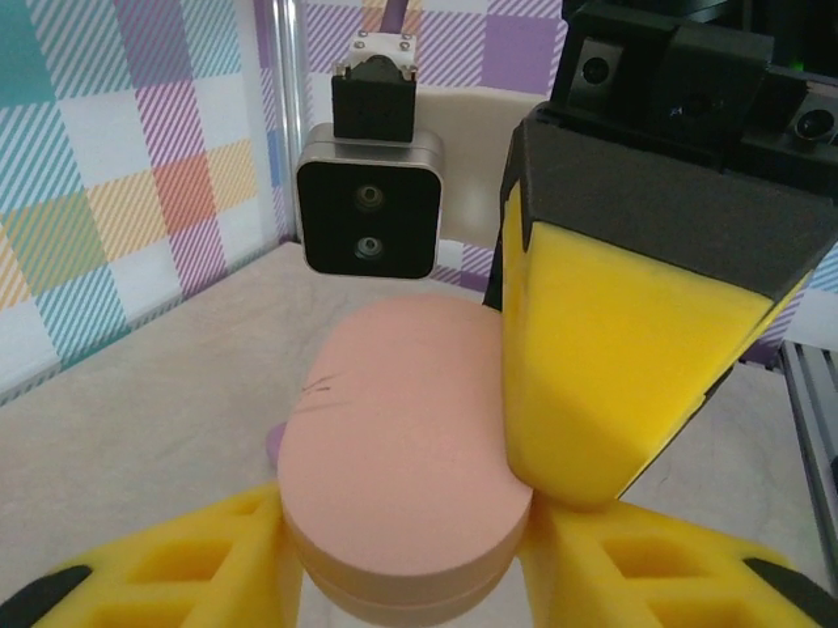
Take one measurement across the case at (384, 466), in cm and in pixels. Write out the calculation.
Physical size ≈ 3.3 cm
Edges: (280, 485), (504, 445)
Size in pixels = √((504 - 280)² + (485 - 445)²) = 228 px
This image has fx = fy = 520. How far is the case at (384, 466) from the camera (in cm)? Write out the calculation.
Distance = focal length · physical size / size in pixels = 520 · 3.3 / 228 = 7.5 cm
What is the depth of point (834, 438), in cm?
50.2
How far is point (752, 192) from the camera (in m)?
0.086
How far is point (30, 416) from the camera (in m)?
0.484
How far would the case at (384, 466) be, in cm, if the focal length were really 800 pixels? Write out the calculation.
Distance = focal length · physical size / size in pixels = 800 · 3.3 / 228 = 11.6 cm
